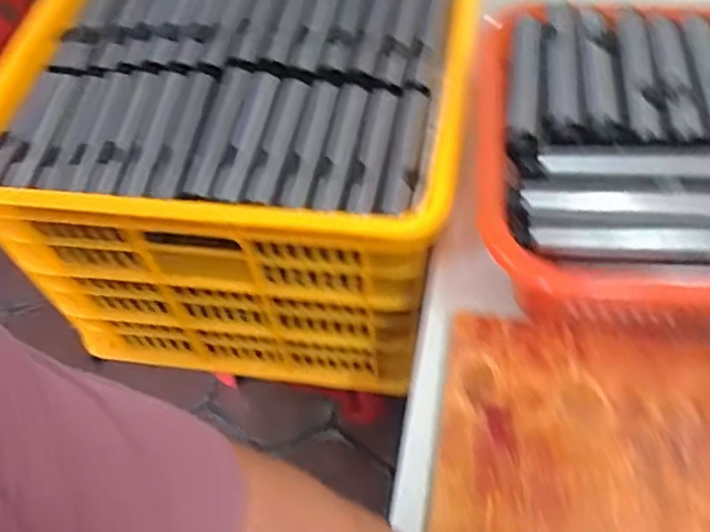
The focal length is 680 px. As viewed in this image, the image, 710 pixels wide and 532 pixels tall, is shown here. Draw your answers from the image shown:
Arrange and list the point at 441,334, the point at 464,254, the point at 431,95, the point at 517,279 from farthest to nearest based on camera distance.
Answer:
the point at 431,95, the point at 464,254, the point at 441,334, the point at 517,279

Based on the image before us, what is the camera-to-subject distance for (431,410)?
0.451 m

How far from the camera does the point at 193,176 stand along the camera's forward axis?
0.544 m

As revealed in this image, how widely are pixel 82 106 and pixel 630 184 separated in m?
0.464

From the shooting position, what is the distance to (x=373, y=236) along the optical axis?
1.695 feet

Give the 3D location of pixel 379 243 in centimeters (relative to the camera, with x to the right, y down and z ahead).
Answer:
(1.9, -1.7, 52.5)

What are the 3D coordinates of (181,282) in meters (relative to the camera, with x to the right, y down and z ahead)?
(-0.160, 0.015, 0.631)

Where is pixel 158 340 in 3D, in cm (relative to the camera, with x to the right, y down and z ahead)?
(-21.8, 8.3, 76.3)

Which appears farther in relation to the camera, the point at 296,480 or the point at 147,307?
the point at 147,307

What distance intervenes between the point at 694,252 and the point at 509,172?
0.414ft

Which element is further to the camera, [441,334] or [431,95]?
[431,95]

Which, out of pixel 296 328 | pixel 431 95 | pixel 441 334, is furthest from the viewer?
pixel 296 328

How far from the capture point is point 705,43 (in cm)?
52.4

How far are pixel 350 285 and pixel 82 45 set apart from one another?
0.352 metres

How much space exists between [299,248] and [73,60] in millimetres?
297

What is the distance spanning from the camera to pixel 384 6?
0.635 meters

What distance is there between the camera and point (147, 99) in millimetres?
601

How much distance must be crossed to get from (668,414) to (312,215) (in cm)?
28.3

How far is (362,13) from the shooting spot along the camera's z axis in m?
0.629

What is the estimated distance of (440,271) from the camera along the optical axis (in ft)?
1.762

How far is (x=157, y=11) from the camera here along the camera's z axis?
2.200 feet

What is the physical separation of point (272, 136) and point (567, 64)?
0.237 metres

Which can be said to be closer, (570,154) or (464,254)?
(570,154)
